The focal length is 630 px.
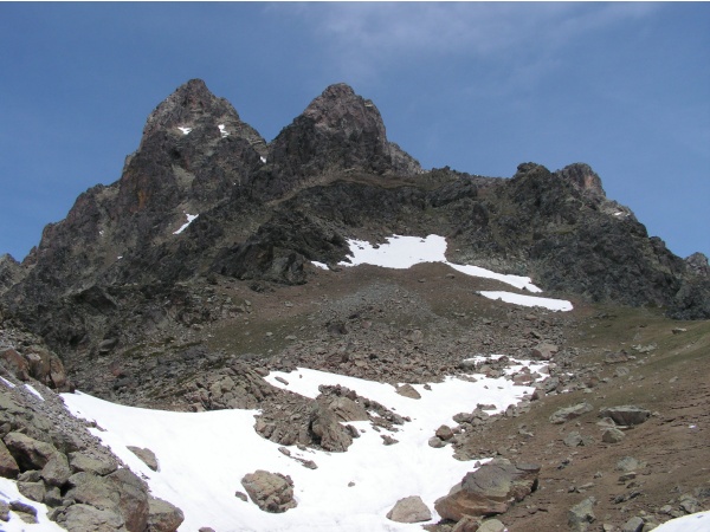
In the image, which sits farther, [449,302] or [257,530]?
[449,302]

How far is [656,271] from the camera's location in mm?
73438

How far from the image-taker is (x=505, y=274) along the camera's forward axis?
74125 mm

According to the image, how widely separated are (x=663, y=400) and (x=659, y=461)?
23.2ft

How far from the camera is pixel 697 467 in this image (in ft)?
54.6

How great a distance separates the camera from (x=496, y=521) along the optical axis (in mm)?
17438

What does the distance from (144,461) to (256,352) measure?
1140 inches

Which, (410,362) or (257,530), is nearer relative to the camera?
(257,530)

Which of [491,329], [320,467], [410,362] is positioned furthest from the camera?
[491,329]

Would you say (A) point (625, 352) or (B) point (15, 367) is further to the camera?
(A) point (625, 352)

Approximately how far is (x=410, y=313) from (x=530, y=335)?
1059 cm

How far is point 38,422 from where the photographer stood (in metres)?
15.6

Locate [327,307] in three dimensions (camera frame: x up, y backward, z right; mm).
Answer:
(-3811, -56969, -2523)

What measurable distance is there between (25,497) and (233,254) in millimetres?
60129

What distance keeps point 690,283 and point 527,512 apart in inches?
2683

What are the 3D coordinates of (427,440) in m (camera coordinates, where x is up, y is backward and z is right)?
(-7.58, -27.27, 3.16)

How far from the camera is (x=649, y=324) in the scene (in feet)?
163

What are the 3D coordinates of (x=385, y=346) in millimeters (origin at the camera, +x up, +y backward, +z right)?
(-5773, -44719, 2149)

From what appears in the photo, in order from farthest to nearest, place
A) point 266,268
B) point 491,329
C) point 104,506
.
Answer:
point 266,268
point 491,329
point 104,506

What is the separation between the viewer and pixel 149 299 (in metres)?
59.7

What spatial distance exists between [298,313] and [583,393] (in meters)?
31.2

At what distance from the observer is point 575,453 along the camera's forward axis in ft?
71.9

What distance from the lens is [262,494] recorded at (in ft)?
65.1
